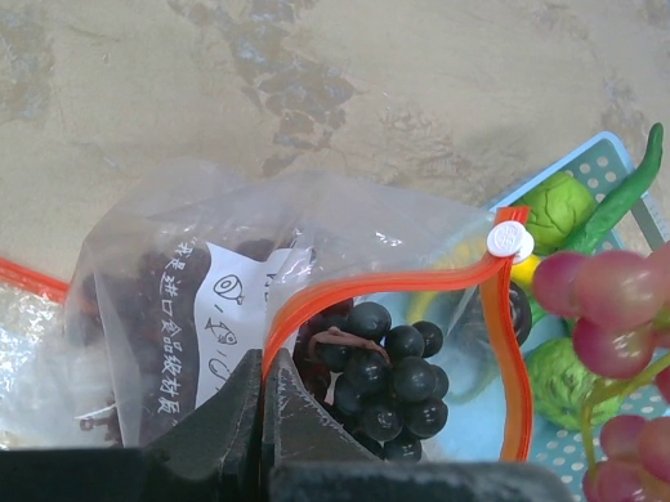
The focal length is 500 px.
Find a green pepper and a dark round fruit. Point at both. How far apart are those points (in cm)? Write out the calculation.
Green pepper: pixel (619, 201), depth ≈ 38.1 cm
Dark round fruit: pixel (370, 319), depth ≈ 22.1 cm
Gap in the image plane ≈ 22.9 cm
Depth gap = 38.1 − 22.1 = 16.0 cm
Straight-line distance = √(gap in the image plane² + depth gap²) = √(22.9² + 16.0²) = 27.9 cm
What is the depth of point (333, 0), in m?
0.418
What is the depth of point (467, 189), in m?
0.442
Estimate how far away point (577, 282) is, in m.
0.118
